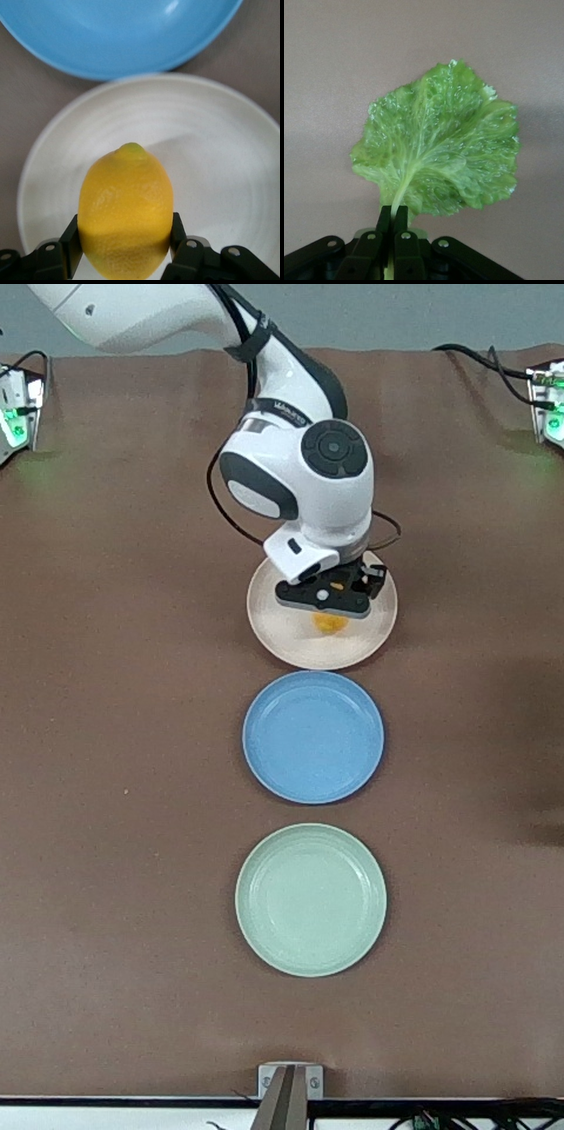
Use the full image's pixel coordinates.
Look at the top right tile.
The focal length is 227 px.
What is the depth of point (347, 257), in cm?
9.5
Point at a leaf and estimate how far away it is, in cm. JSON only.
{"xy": [441, 146], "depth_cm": 16.1}
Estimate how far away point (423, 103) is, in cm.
16.4
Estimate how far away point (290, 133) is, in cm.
19.0
